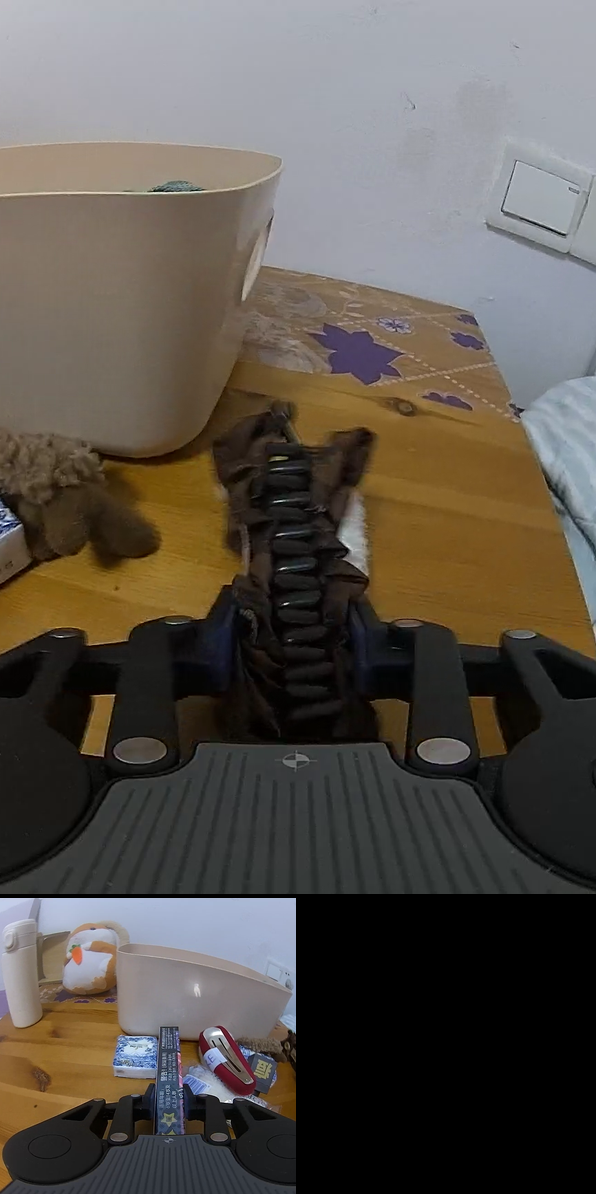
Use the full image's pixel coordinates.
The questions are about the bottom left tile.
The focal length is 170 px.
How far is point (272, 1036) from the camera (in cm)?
34.1
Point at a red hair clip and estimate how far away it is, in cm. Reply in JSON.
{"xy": [226, 1062], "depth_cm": 17.6}
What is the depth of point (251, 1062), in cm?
17.6
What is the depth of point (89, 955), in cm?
27.0
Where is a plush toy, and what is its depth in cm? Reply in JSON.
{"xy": [88, 962], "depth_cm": 27.3}
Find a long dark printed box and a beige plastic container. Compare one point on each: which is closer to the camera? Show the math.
Long dark printed box: pixel (169, 1071), depth ≈ 14.6 cm
Beige plastic container: pixel (192, 993), depth ≈ 19.6 cm
Comparison: 14.6 < 19.6
Answer: long dark printed box
